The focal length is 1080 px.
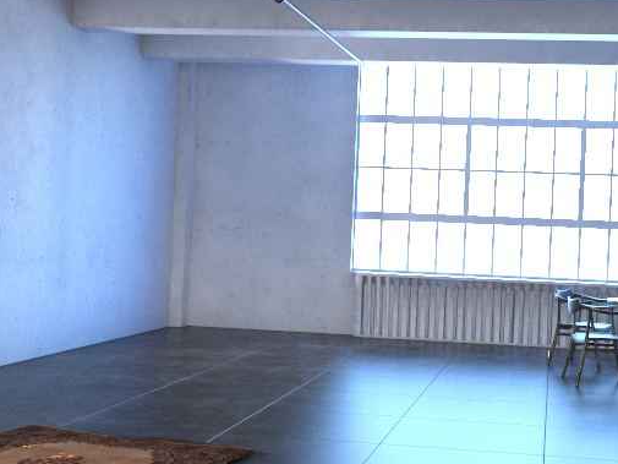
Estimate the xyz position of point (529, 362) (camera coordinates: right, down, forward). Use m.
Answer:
(2.50, 1.49, 12.13)

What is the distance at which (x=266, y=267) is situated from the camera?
1497cm

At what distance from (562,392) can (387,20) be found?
411 centimetres

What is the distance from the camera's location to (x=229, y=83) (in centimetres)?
1510

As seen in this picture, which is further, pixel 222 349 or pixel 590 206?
pixel 590 206

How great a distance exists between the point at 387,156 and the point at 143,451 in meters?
8.57

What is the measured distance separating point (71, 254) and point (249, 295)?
357 centimetres

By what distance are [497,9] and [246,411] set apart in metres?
4.92

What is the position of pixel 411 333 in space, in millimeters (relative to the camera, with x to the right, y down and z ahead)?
(1364, 1345, 14286)

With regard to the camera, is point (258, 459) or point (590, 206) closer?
point (258, 459)

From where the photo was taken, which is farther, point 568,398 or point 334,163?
point 334,163

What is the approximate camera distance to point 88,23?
11.7m

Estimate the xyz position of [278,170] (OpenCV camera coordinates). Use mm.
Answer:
(-413, -839, 14940)

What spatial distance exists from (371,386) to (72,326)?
382 cm

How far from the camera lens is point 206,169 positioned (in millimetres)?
15176

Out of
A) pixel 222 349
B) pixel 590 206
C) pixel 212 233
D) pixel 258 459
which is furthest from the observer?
pixel 212 233

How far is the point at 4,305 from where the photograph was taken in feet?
34.8

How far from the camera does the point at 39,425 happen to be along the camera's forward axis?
7.46 meters

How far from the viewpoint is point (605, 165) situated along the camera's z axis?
1407 centimetres

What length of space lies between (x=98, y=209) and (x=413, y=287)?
13.9 feet

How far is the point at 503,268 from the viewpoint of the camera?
565 inches

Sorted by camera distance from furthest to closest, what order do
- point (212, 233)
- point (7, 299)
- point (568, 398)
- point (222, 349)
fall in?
point (212, 233), point (222, 349), point (7, 299), point (568, 398)

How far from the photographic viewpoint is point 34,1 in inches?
431
